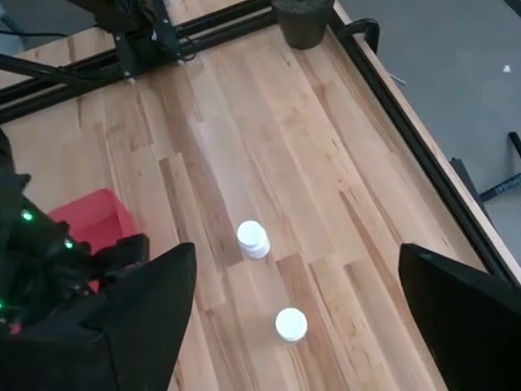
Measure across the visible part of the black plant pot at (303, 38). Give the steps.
Physical size: about 9.0 cm
Opposite edges: (279, 24), (327, 24)
Size in the image = 327 - 279 = 48 px
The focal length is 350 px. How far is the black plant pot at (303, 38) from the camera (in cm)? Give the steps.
Depth = focal length * physical size / size in the image = 350 * 9.0 / 48 = 65.6 cm
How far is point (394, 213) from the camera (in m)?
0.54
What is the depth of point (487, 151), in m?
1.49
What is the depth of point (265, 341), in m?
0.49
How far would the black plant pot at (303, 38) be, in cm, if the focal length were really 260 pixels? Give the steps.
Depth = focal length * physical size / size in the image = 260 * 9.0 / 48 = 48.8 cm
